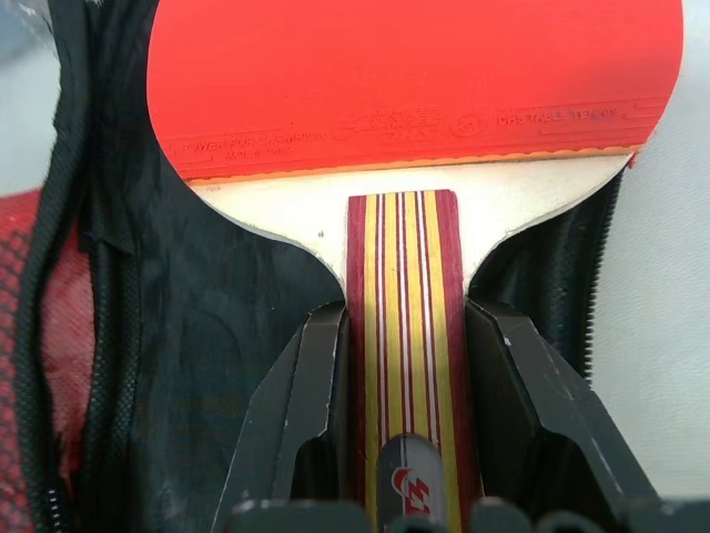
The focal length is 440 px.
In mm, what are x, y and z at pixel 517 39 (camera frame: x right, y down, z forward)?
(41, -56, 106)

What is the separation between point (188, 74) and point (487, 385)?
0.11m

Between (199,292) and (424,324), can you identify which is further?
(199,292)

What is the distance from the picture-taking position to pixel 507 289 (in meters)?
0.12

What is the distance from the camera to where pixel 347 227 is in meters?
0.10

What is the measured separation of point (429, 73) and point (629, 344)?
0.09 meters

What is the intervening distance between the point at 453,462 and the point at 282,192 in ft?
0.24

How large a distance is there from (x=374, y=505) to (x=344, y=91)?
0.311ft

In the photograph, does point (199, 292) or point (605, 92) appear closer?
point (605, 92)

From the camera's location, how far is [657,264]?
0.389ft

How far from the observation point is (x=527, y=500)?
0.06m

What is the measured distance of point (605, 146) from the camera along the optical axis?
0.332 ft

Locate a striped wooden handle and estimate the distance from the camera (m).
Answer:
[405, 279], 0.092 m

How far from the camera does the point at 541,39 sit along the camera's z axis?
106 mm

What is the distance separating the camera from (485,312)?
79 millimetres

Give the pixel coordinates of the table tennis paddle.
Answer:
(413, 78)

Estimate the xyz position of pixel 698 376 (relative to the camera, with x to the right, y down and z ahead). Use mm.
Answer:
(89, 28, 110)

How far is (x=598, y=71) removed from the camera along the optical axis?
104mm
